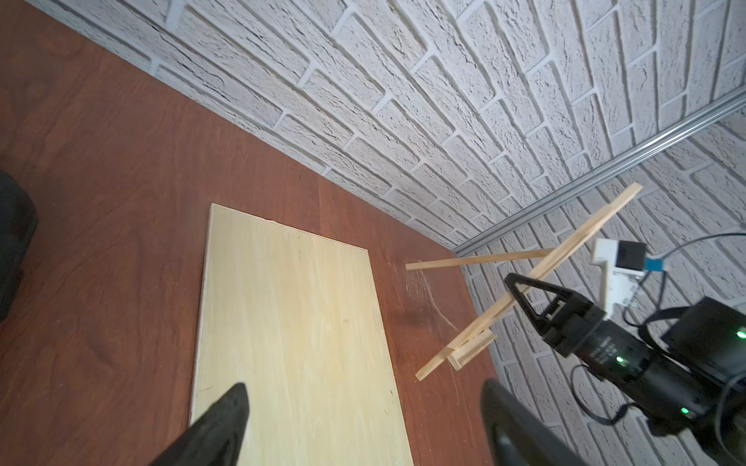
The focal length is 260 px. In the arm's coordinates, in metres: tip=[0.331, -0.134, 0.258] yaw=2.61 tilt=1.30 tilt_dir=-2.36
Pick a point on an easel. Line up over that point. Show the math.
Easel: pixel (473, 348)
Going straight down, the gripper lands at: (179, 449)
Offset right in the image ≈ 0.351 m
Offset up in the image ≈ 0.138 m
Image right, in the arm's axes = (cos(yaw), sin(yaw)) = (cos(2.61), sin(2.61)) = (-0.862, 0.507)
Image up, in the arm's axes = (-sin(yaw), cos(yaw)) = (-0.507, -0.862)
Move = offset right × image right + offset up × image up = 0.351 × (-0.862, 0.507) + 0.138 × (-0.507, -0.862) = (-0.373, 0.059) m
New position = tip + move = (0.331, -0.134) + (-0.373, 0.059) = (-0.042, -0.075) m
Length of the move = √((-0.373)² + 0.059²) = 0.378 m
Already lined up (within 0.02 m)? 0.378 ≥ 0.02, so no
